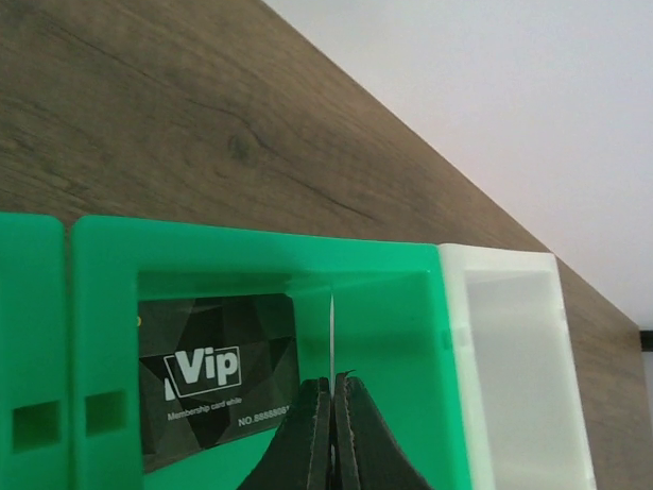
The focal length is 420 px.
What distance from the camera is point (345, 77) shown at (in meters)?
0.265

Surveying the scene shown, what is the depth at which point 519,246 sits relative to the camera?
1.315 ft

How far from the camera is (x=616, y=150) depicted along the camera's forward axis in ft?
0.954

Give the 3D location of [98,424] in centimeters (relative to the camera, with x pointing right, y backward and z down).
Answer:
(-3.9, -7.1, 3.1)

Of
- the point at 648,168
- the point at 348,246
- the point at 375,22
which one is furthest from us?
the point at 648,168

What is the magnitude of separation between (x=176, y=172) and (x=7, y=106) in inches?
2.32

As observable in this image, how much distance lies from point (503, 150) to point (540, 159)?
31 millimetres

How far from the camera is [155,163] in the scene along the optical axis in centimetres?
17.0

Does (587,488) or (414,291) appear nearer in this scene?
(414,291)

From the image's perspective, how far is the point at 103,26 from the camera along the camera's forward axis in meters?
0.166

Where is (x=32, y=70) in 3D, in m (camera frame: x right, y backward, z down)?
(-0.103, -0.146, -0.061)

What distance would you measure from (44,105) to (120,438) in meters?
0.128

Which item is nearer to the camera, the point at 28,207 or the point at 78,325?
the point at 78,325

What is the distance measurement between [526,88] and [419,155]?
0.081 meters

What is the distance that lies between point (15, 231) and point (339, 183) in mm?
187

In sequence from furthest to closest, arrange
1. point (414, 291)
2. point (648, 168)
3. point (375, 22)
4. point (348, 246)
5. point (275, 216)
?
point (648, 168), point (375, 22), point (275, 216), point (414, 291), point (348, 246)

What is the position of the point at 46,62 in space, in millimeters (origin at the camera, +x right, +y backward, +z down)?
(-101, -149, -65)

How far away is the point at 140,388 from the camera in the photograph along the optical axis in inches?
5.39

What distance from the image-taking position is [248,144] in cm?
20.4

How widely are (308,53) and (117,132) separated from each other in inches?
5.06

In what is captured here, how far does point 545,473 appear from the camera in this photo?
23.0cm

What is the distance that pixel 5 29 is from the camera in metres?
0.143

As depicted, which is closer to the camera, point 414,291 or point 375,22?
point 414,291
